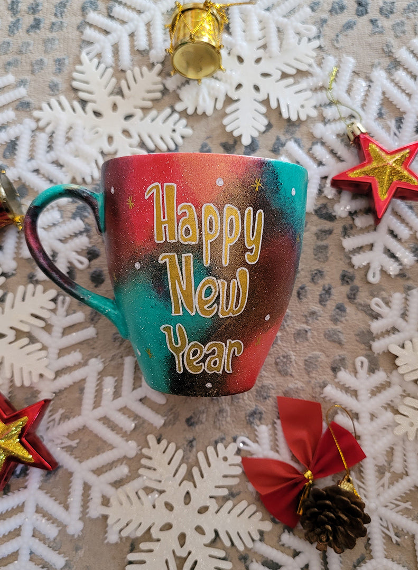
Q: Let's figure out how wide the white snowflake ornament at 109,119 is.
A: 7.6 cm.
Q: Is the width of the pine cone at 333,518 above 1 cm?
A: Yes.
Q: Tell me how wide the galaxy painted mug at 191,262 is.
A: 10.3 cm.
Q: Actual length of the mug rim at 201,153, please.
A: 8.6 cm.
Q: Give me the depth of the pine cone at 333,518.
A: 26.4 cm.
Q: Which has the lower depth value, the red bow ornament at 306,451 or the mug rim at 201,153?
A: The mug rim.
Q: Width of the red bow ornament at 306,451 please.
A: 5.8 cm.
